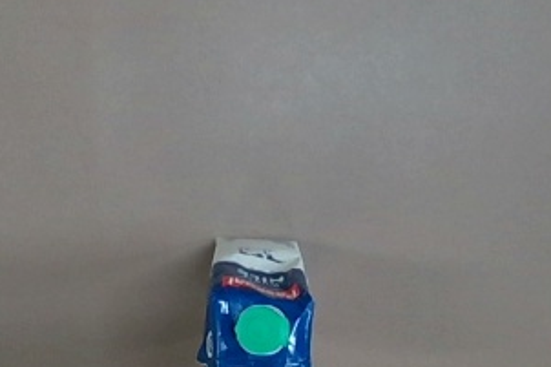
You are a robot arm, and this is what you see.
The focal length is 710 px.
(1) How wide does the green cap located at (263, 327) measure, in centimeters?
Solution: 3.4
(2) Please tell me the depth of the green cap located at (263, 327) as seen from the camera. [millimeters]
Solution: 452
